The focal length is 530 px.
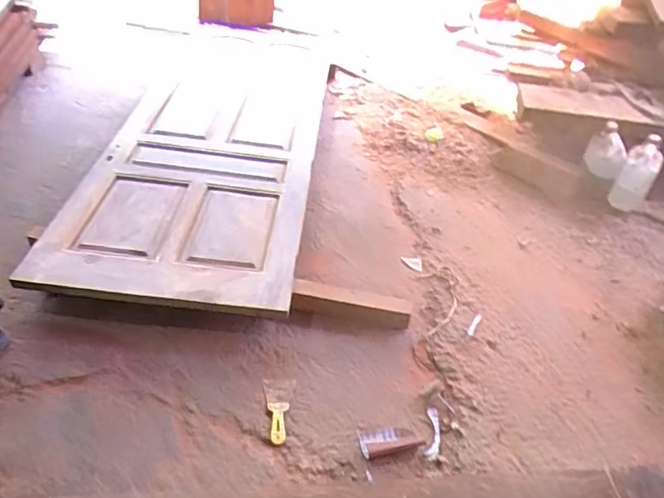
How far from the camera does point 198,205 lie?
1.896 meters

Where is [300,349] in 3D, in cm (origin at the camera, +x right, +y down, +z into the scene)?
(-9.6, 30.7, 163.0)

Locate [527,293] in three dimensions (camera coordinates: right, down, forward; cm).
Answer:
(67.2, 15.1, 182.9)

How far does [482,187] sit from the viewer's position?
2269 mm

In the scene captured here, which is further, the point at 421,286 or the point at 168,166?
the point at 168,166

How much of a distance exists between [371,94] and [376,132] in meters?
0.329

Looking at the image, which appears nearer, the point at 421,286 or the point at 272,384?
the point at 272,384

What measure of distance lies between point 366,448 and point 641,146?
1.657 metres

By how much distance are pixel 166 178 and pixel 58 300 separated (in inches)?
26.24

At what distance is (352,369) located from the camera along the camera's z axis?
62.73 inches

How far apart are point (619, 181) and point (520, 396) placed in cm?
118.2

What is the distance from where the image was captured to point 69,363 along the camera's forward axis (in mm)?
1557

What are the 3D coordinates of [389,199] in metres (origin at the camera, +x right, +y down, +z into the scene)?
(0.234, -0.199, 2.166)

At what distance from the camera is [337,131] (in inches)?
107.52

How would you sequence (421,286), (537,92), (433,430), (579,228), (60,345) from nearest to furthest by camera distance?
1. (433,430)
2. (60,345)
3. (421,286)
4. (579,228)
5. (537,92)

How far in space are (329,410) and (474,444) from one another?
0.403m

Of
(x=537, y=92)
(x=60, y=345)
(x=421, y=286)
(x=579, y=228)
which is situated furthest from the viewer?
(x=537, y=92)

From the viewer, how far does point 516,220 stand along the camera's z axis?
6.972ft

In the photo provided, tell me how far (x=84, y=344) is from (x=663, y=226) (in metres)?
2.180

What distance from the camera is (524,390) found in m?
1.563

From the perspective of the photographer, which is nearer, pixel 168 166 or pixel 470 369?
pixel 470 369

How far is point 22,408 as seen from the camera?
1465 mm

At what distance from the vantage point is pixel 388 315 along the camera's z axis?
1.696 metres
